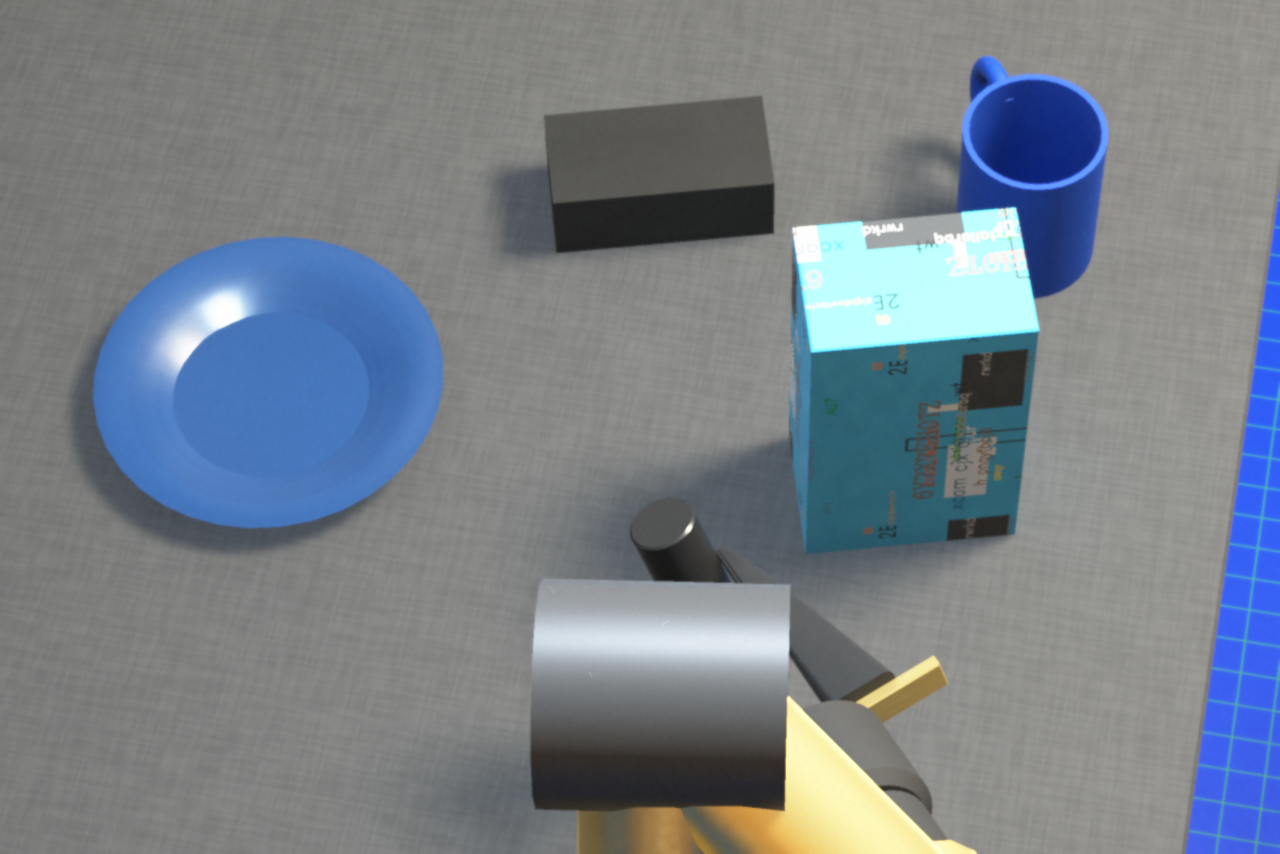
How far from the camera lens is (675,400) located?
178.9 cm

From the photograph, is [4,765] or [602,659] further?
[4,765]

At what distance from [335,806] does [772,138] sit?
422 millimetres

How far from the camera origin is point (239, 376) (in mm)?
1797

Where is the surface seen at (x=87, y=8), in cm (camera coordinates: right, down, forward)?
(-28.4, -21.5, 192.9)

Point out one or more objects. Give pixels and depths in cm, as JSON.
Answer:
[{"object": "mug", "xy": [1035, 150], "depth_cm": 182.4}, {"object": "box", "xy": [910, 379], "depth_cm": 162.6}]

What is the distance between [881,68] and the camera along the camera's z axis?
74.66 inches

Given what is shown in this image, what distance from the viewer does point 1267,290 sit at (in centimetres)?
258.7

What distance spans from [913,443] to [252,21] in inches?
18.15

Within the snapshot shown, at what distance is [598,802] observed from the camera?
1.305 m

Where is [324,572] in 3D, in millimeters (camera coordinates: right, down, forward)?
(-146, 67, 1741)

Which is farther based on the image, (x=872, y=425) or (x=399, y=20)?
(x=399, y=20)

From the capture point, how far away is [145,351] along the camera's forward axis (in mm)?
1797

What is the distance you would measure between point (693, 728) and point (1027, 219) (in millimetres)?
547

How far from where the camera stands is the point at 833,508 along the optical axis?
1.708m

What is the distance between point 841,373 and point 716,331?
20.1cm

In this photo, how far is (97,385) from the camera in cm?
178.1

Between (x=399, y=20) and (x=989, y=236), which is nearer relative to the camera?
(x=989, y=236)
